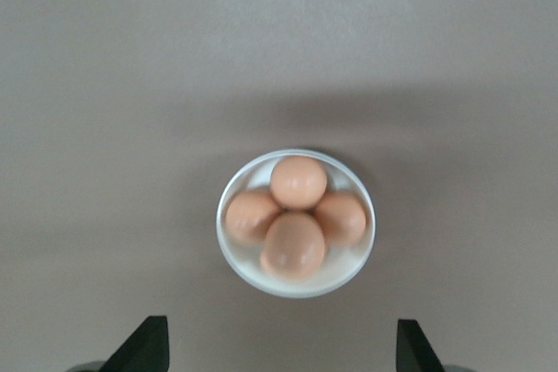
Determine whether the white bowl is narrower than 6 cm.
no
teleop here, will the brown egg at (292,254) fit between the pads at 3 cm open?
no
